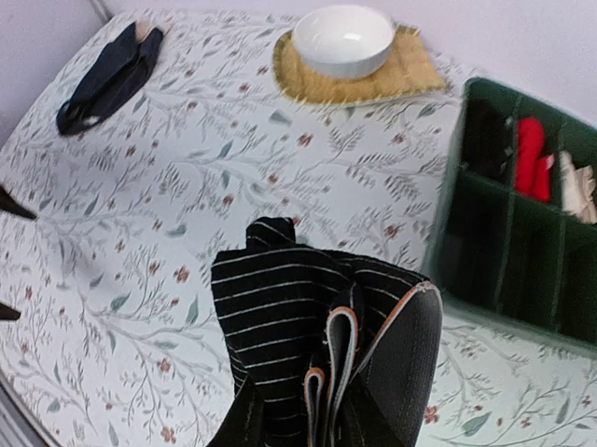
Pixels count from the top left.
Which is the more distant of the spot at pixel (313, 330) and the spot at pixel (400, 196)?
=> the spot at pixel (400, 196)
distance from camera to the spot at pixel (405, 127) (cm)?
=> approximately 34.9 centimeters
i need the depth for the spot at pixel (547, 267)
[cm]
=> approximately 22.6 centimeters
In this image, which is closer: the spot at pixel (459, 415) or the spot at pixel (223, 182)?
=> the spot at pixel (459, 415)
